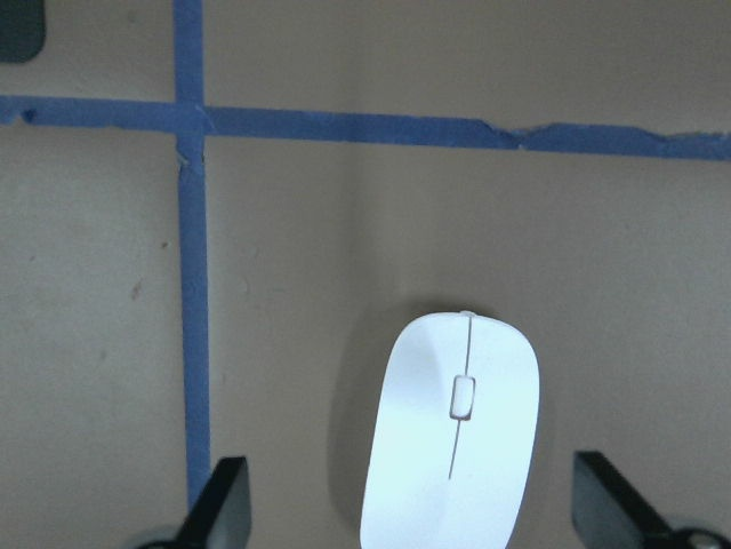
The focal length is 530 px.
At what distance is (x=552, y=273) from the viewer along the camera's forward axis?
0.195 m

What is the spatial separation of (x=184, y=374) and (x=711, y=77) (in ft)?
0.719

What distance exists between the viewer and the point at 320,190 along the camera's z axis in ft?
0.623

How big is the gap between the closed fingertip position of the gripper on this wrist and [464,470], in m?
0.039

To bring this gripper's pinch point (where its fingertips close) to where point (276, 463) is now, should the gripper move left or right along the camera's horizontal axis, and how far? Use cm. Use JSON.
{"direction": "left", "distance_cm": 5.0}

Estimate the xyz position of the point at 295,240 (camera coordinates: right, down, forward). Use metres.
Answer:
(-0.028, -0.011, 0.195)

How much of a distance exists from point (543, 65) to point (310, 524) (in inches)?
7.95

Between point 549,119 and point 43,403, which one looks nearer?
point 549,119

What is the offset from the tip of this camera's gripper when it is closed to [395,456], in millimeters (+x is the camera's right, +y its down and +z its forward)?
(-2, 7, 30)

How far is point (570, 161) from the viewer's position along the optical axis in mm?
185

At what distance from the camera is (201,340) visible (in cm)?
20.5

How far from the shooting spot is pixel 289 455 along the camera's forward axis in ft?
0.712

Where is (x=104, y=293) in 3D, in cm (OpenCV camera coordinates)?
(-10.3, 0.9, 20.2)

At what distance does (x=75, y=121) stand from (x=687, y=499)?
11.00 inches

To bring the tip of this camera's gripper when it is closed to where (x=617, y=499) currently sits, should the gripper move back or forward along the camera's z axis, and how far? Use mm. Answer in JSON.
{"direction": "back", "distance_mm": 41}

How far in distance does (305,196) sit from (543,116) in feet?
0.287

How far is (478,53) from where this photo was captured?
6.99 inches

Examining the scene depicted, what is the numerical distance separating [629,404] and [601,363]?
0.071 feet

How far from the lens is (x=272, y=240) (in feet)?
0.640

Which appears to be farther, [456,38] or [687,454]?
[687,454]

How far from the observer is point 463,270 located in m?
0.196

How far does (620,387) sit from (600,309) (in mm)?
34

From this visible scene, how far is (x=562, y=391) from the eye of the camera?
20.7cm

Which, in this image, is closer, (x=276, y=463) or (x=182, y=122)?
(x=182, y=122)

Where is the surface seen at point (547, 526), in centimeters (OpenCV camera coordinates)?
(7.4, 10.8, 22.2)
